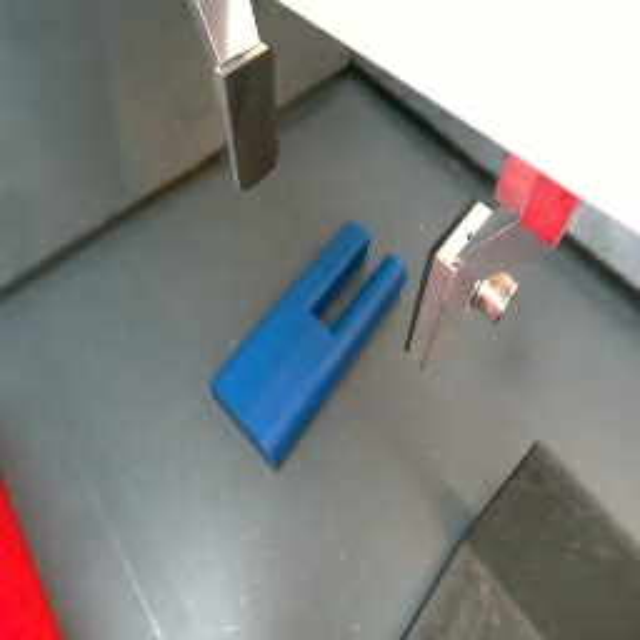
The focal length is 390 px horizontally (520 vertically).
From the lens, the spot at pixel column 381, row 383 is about 0.19 m away.
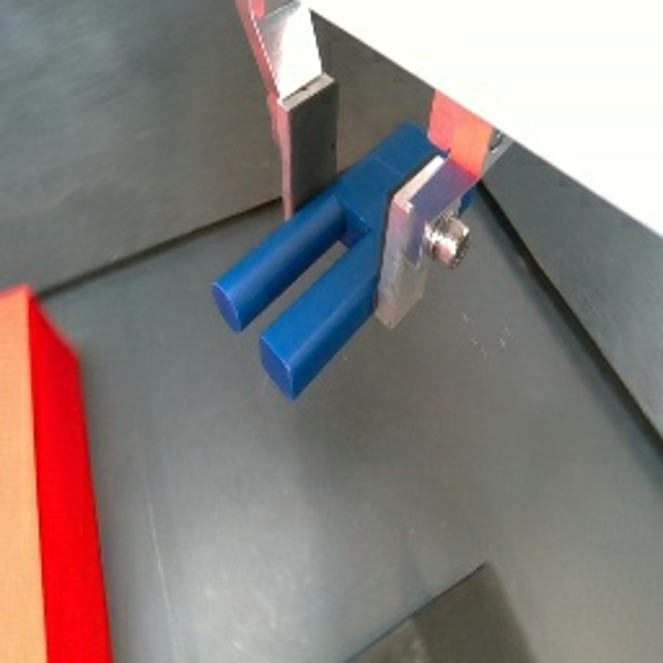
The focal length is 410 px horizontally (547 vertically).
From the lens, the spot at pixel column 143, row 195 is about 0.25 m away.
